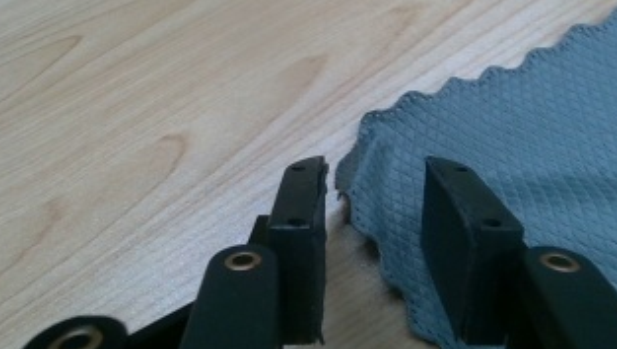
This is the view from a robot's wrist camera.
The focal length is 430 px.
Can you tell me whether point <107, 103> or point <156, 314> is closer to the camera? point <156, 314>
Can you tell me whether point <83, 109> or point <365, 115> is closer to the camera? point <365, 115>
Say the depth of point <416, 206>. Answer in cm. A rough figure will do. 10cm
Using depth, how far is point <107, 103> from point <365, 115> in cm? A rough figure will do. 9cm
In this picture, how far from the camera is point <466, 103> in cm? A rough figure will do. 11cm
